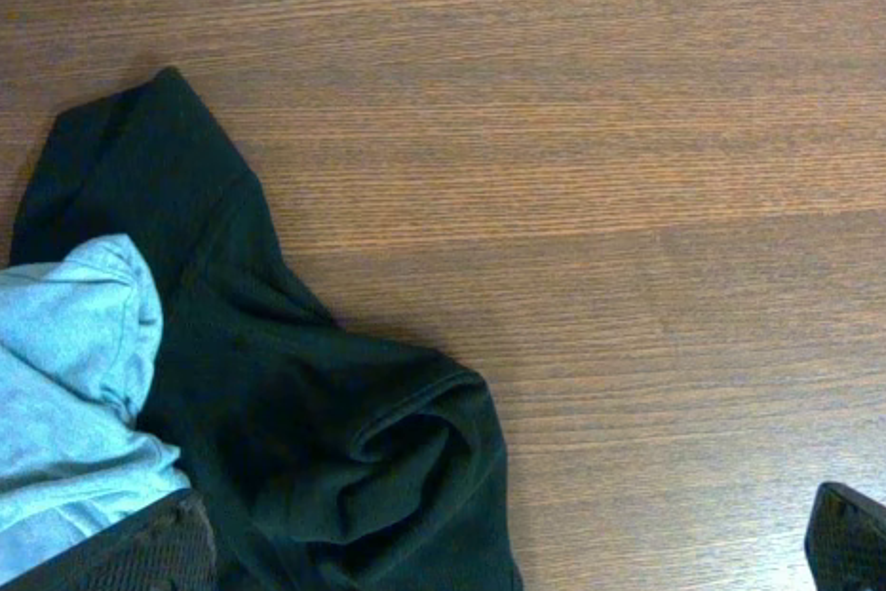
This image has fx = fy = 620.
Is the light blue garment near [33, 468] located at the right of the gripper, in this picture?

no

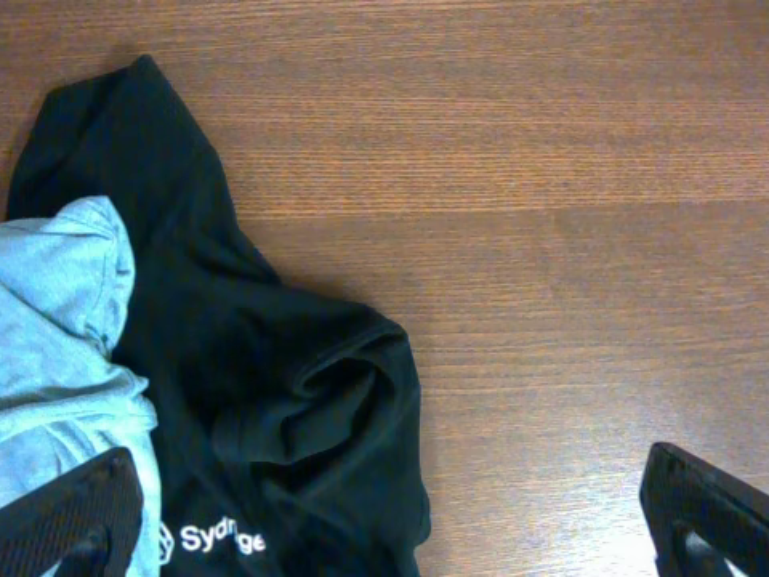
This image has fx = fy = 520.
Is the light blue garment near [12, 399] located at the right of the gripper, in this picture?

no

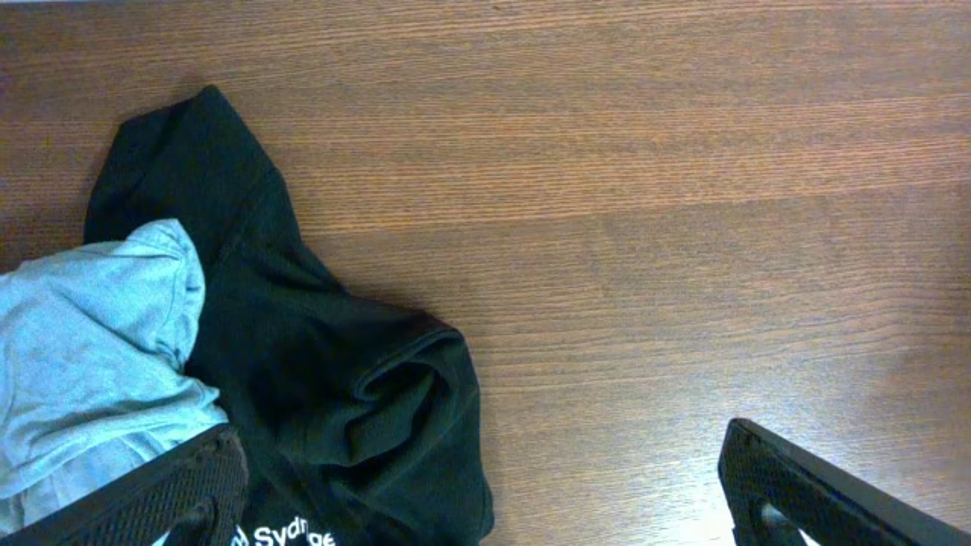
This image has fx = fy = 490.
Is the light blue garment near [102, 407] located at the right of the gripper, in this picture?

no

